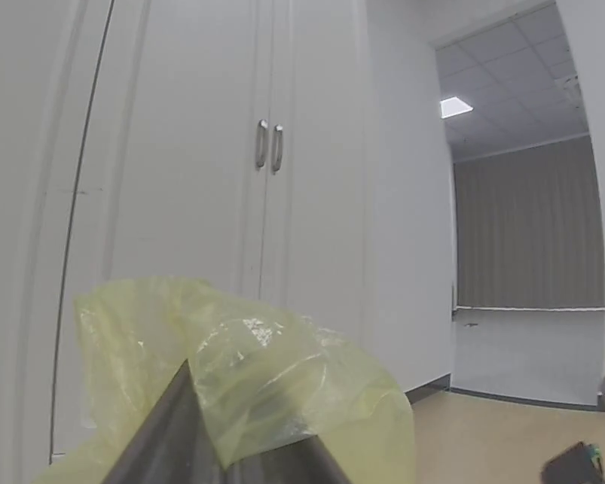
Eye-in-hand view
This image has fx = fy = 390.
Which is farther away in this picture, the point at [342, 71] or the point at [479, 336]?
The point at [479, 336].

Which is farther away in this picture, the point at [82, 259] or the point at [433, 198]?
The point at [433, 198].

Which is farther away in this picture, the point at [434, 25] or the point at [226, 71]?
The point at [434, 25].

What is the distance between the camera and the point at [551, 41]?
3.31 m.

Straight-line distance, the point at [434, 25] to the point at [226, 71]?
2.58 m.

